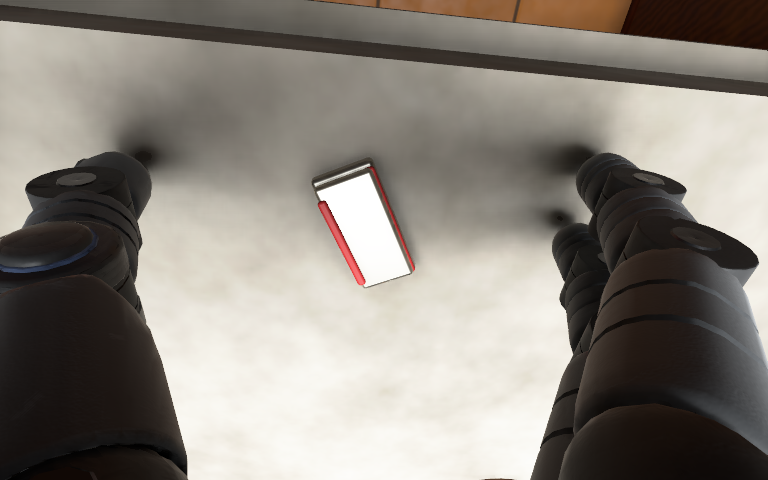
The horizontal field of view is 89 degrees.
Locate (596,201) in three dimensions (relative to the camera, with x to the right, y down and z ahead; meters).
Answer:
(0.072, -0.013, 0.134)

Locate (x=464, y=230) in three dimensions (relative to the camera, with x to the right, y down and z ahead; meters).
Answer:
(0.038, -0.004, 0.185)

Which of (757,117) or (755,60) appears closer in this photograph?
(757,117)

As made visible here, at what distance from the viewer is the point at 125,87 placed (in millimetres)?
148

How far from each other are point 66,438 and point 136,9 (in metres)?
0.206

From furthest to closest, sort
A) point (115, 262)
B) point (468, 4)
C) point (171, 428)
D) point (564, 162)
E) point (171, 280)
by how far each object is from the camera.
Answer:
point (468, 4), point (171, 280), point (564, 162), point (115, 262), point (171, 428)

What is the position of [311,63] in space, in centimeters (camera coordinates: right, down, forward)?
(-2.7, -6.5, 14.6)

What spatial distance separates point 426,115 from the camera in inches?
6.17

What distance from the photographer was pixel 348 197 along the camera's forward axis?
0.532 feet

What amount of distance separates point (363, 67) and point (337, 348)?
0.148 m

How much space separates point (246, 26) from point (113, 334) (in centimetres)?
17.3

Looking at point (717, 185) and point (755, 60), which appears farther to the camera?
point (755, 60)

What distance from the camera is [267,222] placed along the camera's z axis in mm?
180

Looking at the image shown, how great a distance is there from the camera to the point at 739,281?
79 mm

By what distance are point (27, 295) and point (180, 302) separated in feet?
0.457

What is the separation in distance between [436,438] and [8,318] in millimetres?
259

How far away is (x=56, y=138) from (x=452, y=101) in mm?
158

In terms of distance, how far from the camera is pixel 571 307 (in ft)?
0.418

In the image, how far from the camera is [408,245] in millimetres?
188

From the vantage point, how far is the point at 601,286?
0.124 m

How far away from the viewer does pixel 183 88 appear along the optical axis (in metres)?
0.149

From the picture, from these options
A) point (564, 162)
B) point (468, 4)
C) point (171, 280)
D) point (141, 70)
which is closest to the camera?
point (141, 70)

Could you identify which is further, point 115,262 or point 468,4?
point 468,4
